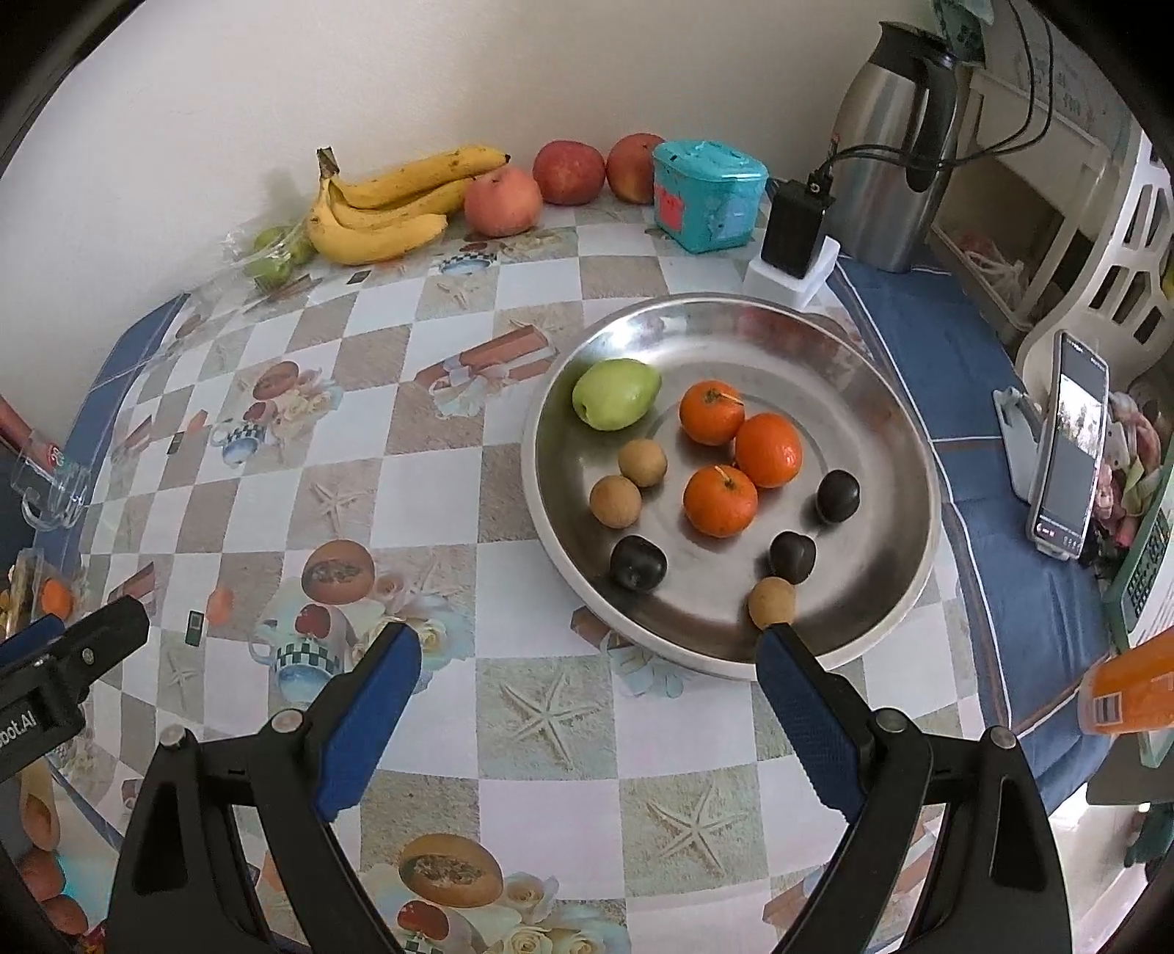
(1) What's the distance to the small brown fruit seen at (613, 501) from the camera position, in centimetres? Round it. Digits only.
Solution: 22
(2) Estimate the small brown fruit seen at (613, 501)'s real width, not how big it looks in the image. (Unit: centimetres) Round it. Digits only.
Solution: 3
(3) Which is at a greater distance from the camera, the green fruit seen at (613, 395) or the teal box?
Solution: teal box
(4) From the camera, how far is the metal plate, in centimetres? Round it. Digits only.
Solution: 27
